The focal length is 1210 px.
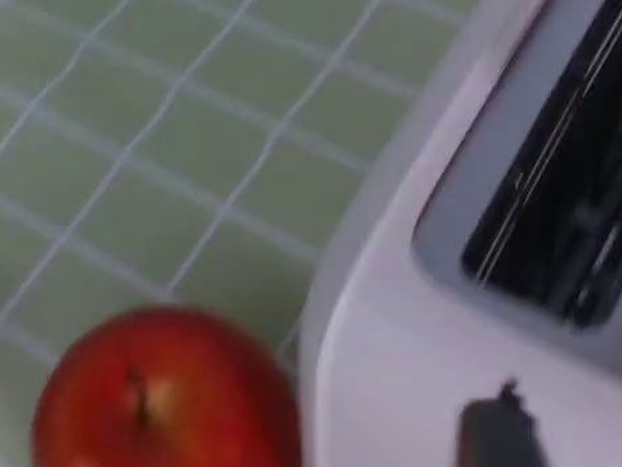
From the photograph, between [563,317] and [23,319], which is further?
[23,319]

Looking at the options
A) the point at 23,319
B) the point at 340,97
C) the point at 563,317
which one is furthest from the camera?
the point at 340,97

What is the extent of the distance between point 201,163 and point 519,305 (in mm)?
244

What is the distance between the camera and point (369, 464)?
27.4 centimetres

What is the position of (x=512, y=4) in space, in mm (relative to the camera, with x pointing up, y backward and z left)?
(52, -280, -46)

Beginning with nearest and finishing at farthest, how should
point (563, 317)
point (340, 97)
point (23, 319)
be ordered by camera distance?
point (563, 317) → point (23, 319) → point (340, 97)

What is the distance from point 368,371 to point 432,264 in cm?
2.5

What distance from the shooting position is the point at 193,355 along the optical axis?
347mm

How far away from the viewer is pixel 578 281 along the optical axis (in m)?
0.247

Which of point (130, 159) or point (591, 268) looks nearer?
point (591, 268)

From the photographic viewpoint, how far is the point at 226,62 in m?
0.494

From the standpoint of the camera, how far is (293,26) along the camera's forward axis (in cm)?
49.9

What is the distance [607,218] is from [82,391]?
6.46 inches

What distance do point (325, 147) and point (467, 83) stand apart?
0.199m

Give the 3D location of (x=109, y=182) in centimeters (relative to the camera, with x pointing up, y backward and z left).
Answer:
(2.0, -46.9, 7.9)

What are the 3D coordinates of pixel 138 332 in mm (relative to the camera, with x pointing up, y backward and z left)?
(-29, -353, 50)

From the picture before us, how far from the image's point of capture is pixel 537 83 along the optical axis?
272 mm

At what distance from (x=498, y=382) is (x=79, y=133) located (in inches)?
11.27

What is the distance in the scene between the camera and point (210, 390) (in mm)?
343

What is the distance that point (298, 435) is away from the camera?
35.8 cm

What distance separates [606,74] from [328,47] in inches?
8.92

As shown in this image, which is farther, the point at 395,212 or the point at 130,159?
the point at 130,159

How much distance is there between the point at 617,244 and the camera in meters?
0.253
